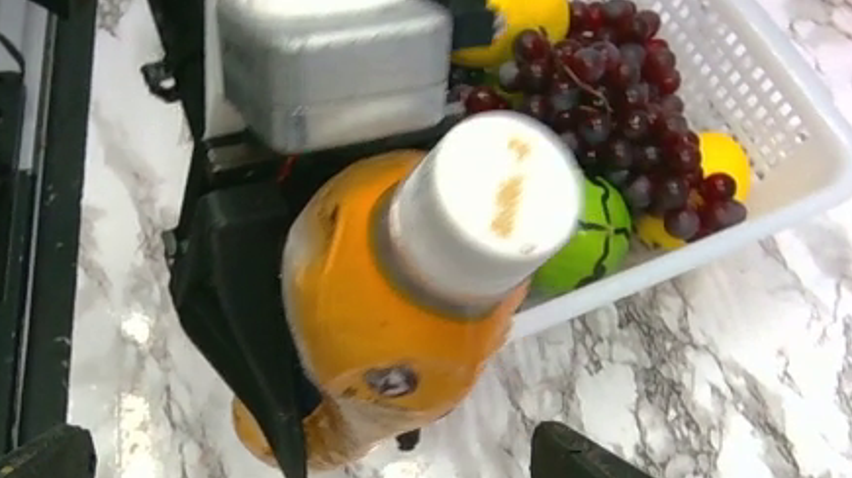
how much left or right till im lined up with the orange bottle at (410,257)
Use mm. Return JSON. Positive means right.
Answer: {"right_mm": 20}
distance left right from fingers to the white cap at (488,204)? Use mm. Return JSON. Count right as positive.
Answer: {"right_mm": 32}
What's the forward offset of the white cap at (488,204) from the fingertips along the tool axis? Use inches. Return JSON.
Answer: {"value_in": 0.9}
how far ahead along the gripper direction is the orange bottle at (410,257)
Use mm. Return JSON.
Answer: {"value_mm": 26}
